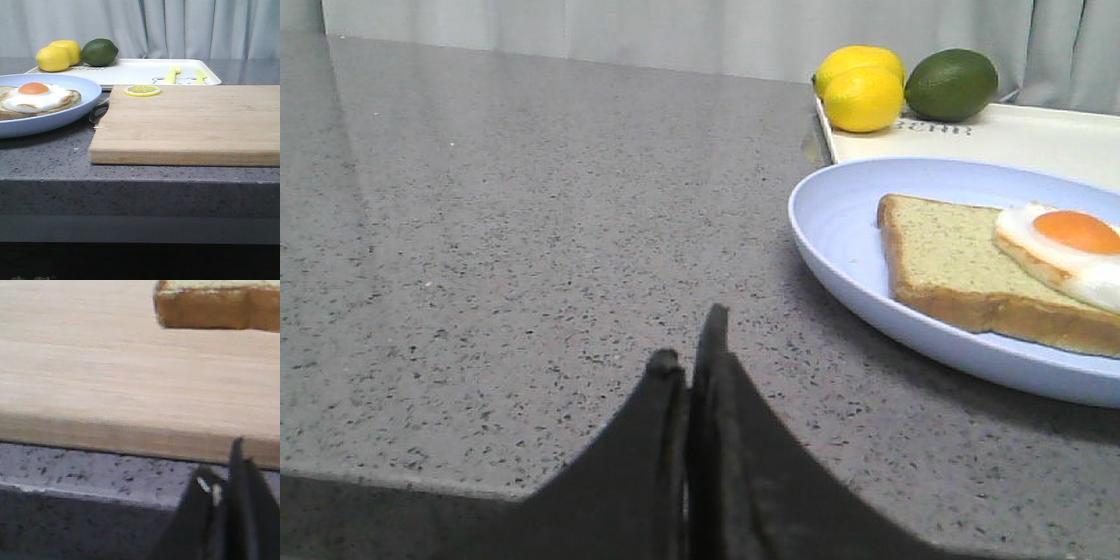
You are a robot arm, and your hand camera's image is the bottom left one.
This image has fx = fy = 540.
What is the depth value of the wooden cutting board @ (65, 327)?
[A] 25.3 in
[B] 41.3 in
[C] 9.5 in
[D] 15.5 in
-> [C]
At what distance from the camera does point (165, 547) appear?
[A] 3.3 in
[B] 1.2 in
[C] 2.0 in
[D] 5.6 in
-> [A]
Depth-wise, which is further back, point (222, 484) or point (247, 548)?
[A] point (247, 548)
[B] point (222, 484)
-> [B]
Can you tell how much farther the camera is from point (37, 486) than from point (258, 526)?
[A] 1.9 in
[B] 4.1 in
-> [B]
